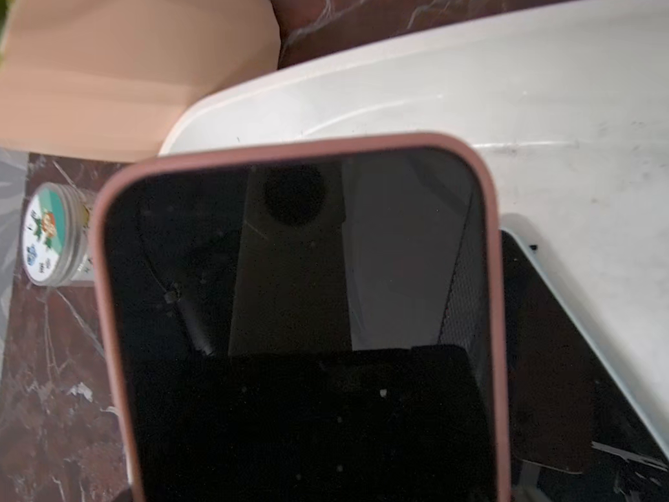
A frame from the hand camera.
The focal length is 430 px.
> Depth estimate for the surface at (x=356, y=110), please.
25.7 cm
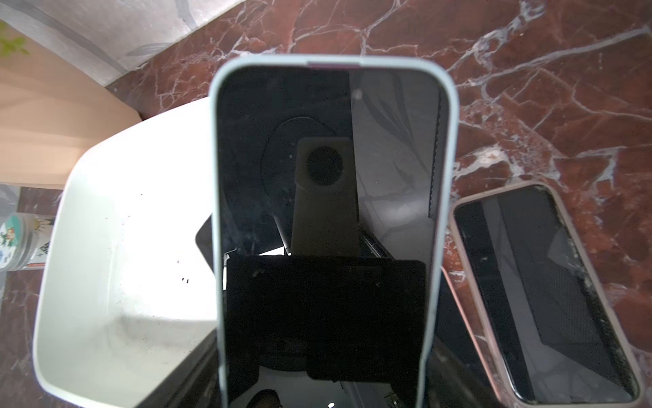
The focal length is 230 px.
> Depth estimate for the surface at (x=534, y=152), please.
20.0 cm
